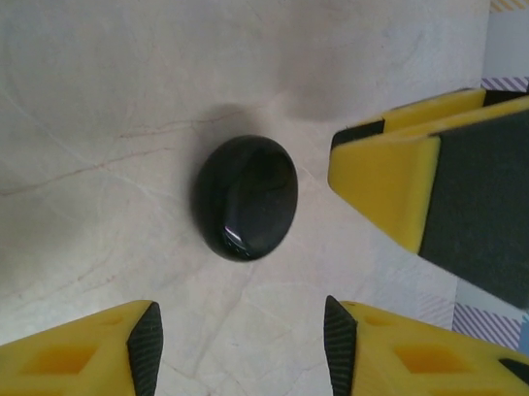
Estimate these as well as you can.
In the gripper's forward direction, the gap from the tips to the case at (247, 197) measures 52 mm.
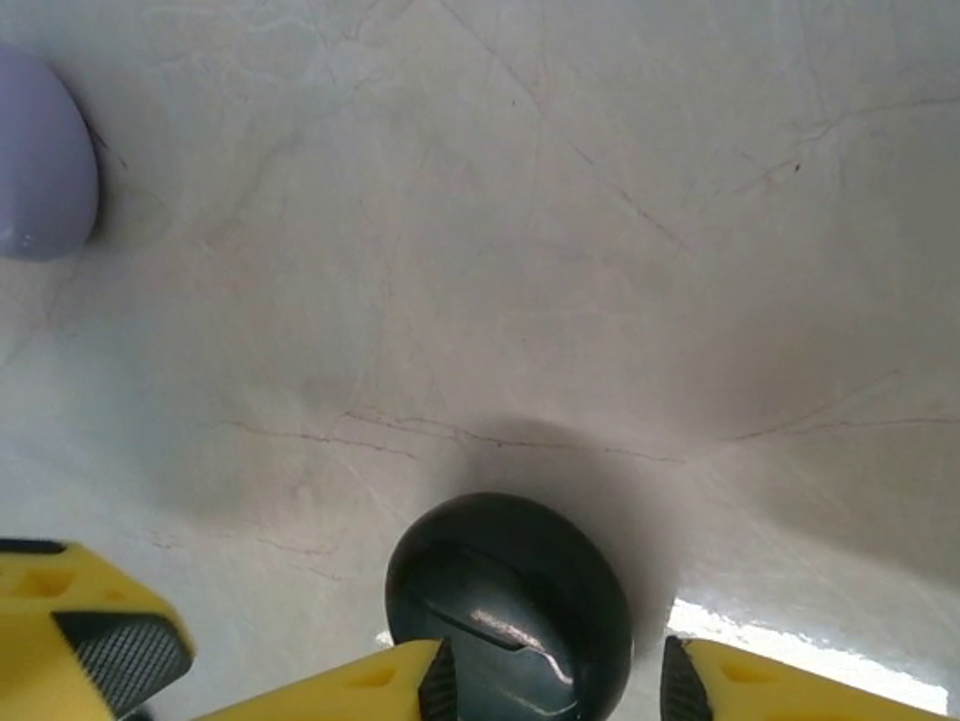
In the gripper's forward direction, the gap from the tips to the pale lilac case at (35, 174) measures 90 mm.
